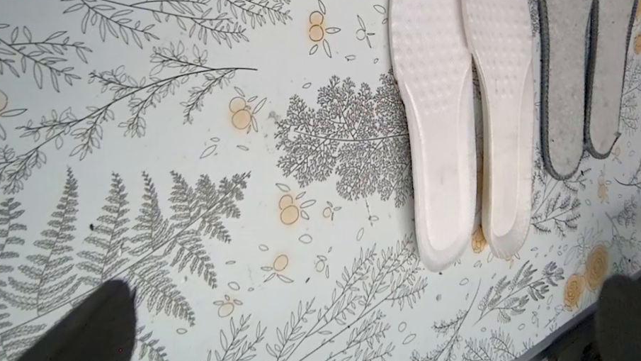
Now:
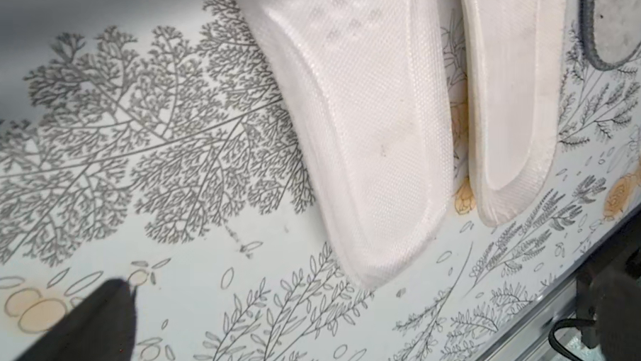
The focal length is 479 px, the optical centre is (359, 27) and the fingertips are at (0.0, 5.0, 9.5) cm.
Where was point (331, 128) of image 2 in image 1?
[421, 157]
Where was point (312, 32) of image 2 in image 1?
[420, 103]
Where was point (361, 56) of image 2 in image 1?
[437, 122]
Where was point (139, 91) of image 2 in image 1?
[351, 110]
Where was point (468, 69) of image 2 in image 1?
[484, 150]
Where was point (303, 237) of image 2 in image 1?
[396, 224]
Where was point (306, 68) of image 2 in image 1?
[415, 120]
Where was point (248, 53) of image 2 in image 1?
[391, 106]
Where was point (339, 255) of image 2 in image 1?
[415, 241]
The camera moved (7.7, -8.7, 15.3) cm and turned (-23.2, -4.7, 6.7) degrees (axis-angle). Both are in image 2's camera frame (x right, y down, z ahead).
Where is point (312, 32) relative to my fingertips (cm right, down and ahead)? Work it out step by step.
Match in image 1: (420, 103)
Lens distortion: small
Without the rotation = (420, 103) rotated by (23.2, 4.7, -6.7) degrees = (460, -105)
Shift in x = 460 - 312 = 148 px
Pixels from centre = 460 - 359 = 101 px
Depth = (focal length × move right - pixels from centre × move ahead) / shift = (479 × 7.7 - 101 × 15.3) / 148 = (3688.3 - 1545.3) / 148 = 2143 / 148 = 14.5 cm
Right of the camera = (x - centre x) × depth / focal length = (312 - 359) × 14.5 / 479 = -1.4 cm
Down from the camera = (y - centre y) × depth / focal length = (32 - 27) × 14.5 / 479 = 0.2 cm
From the fingertips = (right, down, depth) - fingertips = (-1.4, 0.2, 14.5) - (0.0, 5.0, 9.5) = (-1.4, -4.8, 5.0) cm
Between the fingers? no
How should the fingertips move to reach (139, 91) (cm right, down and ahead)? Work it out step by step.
Match in image 1: (351, 110)
Lens distortion: small
Without the rotation = (351, 110) rotated by (23.2, 4.7, -6.7) degrees = (389, -89)
Shift in x = 389 - 139 = 250 px
Pixels from centre = 389 - 359 = 30 px
Depth = (focal length × move right - pixels from centre × move ahead) / shift = (479 × 7.7 - 30 × 15.3) / 250 = (3688.3 - 459) / 250 = 3229.3 / 250 = 12.9 cm
Right of the camera = (x - centre x) × depth / focal length = (139 - 359) × 12.9 / 479 = -5.9 cm
Down from the camera = (y - centre y) × depth / focal length = (91 - 27) × 12.9 / 479 = 1.7 cm
From the fingertips = (right, down, depth) - fingertips = (-5.9, 1.7, 12.9) - (0.0, 5.0, 9.5) = (-5.9, -3.3, 3.4) cm
Between the fingers? no
